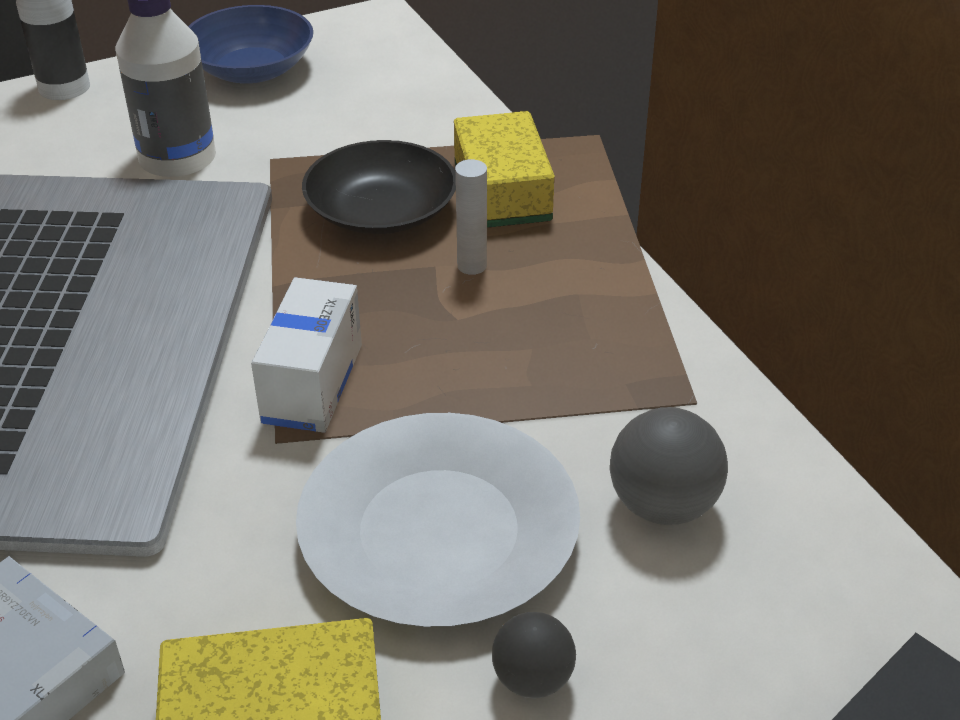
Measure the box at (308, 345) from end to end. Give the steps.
Actual size ≈ 9.9 cm
Opposite edges: (276, 425), (335, 283)
Size in pixels = √((335 − 276)² + (425 − 283)²) = 154 px
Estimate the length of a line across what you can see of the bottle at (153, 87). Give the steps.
Actual size ≈ 6.0 cm
Opposite edges: (124, 93), (204, 79)
Size in pixels = √((204 − 124)² + (93 − 79)²) = 81 px
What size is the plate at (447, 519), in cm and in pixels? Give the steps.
Actual size ≈ 15.9 cm
Opposite edges: (296, 519), (579, 519)
Size in pixels = 579 − 296 = 283 px
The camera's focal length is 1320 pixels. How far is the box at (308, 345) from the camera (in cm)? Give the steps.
Distance = focal length × actual size ÷ size in pixels = 1320 × 9.9 ÷ 154 = 84.9 cm
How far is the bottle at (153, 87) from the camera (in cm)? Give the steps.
Distance = focal length × actual size ÷ size in pixels = 1320 × 6.0 ÷ 81 = 97.8 cm
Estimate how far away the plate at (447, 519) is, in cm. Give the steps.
Distance = focal length × actual size ÷ size in pixels = 1320 × 15.9 ÷ 283 = 74.2 cm
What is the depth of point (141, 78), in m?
0.978
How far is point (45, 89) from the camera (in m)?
1.117
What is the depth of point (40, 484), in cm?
77.1
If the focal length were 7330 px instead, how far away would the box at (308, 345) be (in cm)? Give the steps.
Distance = focal length × actual size ÷ size in pixels = 7330 × 9.9 ÷ 154 = 471.2 cm
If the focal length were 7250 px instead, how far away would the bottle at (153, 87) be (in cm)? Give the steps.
Distance = focal length × actual size ÷ size in pixels = 7250 × 6.0 ÷ 81 = 537.0 cm
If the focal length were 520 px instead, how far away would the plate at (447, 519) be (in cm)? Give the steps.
Distance = focal length × actual size ÷ size in pixels = 520 × 15.9 ÷ 283 = 29.2 cm
